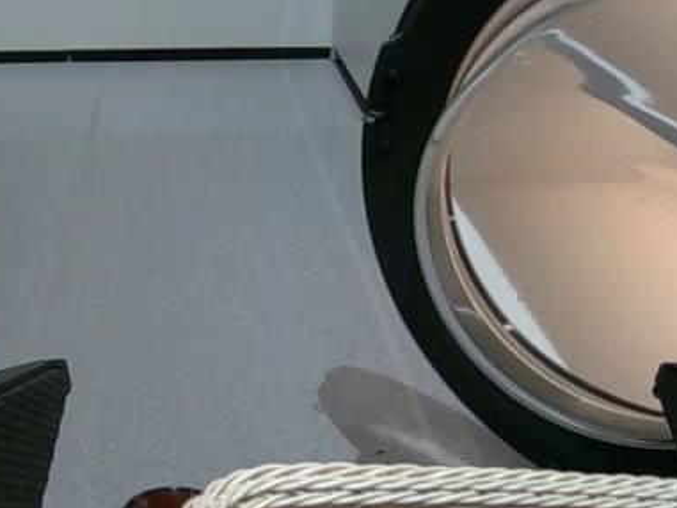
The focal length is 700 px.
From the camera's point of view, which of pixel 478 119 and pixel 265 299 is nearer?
pixel 478 119

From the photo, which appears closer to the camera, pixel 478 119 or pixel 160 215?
pixel 478 119

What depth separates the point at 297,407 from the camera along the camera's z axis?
0.85 metres

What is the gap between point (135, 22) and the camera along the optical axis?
5.823 feet

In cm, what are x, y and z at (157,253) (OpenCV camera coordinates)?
(-28.8, -0.2, 109.3)

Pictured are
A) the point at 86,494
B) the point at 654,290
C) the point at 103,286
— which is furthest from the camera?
the point at 103,286

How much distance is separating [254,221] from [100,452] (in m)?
0.53

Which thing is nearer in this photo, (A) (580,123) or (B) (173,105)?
(A) (580,123)

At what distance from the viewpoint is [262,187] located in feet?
4.27

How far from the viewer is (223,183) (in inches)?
50.89

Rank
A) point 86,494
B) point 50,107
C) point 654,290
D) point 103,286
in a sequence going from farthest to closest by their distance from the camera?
1. point 50,107
2. point 103,286
3. point 86,494
4. point 654,290

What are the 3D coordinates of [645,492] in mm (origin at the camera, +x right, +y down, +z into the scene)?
(129, 100, 293)

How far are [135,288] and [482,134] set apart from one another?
0.69m

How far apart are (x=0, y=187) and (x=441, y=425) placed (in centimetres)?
88.0

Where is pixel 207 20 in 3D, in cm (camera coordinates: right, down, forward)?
(-33.7, -59.3, 180.7)

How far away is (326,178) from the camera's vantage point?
135.3 cm

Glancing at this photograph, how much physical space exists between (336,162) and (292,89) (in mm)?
371

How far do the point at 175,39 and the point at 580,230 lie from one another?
1579 mm

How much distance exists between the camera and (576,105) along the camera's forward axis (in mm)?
429

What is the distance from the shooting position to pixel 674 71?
15.41 inches

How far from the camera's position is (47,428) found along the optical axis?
0.10 meters

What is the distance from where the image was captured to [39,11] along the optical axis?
5.605ft

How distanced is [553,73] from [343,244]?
0.76m
